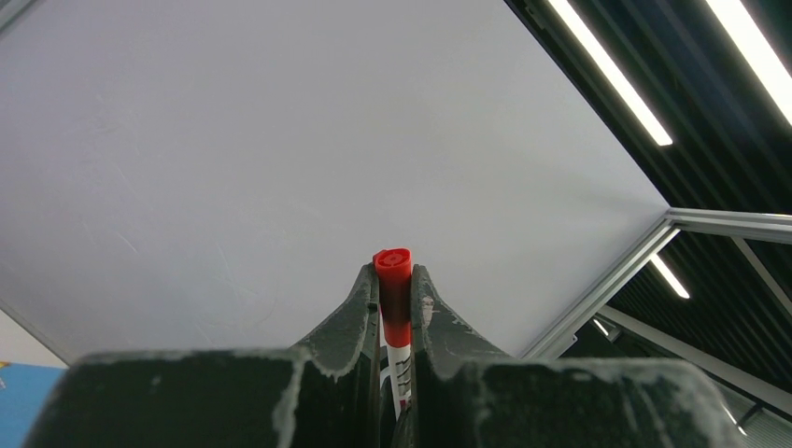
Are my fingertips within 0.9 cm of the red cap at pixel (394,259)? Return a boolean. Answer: false
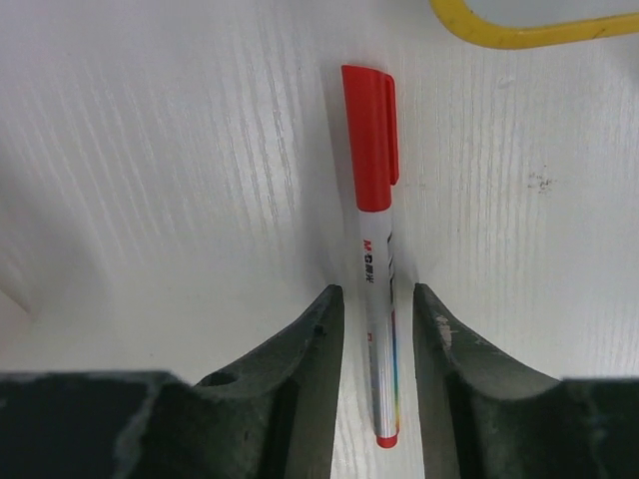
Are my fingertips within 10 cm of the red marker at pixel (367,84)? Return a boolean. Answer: true
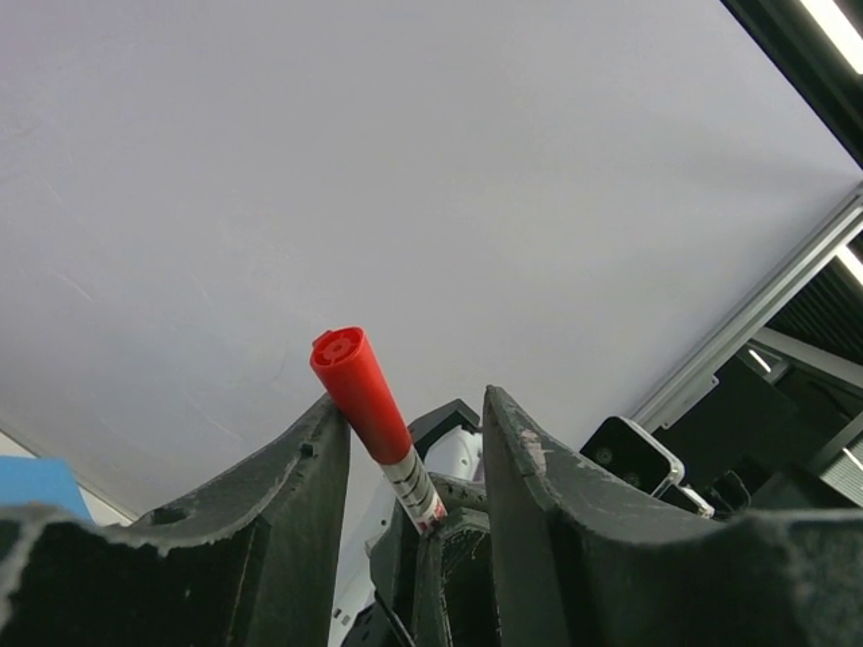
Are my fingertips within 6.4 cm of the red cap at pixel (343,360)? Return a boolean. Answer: true
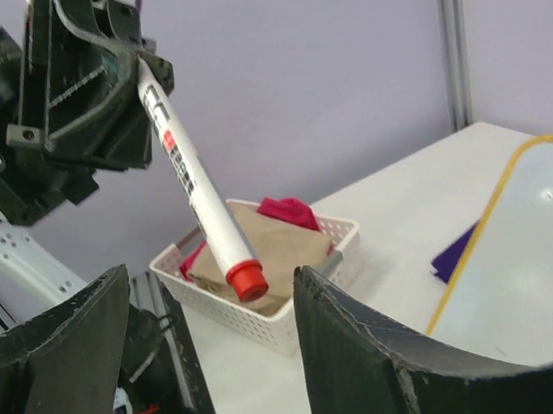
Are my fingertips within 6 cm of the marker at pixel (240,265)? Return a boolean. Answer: true
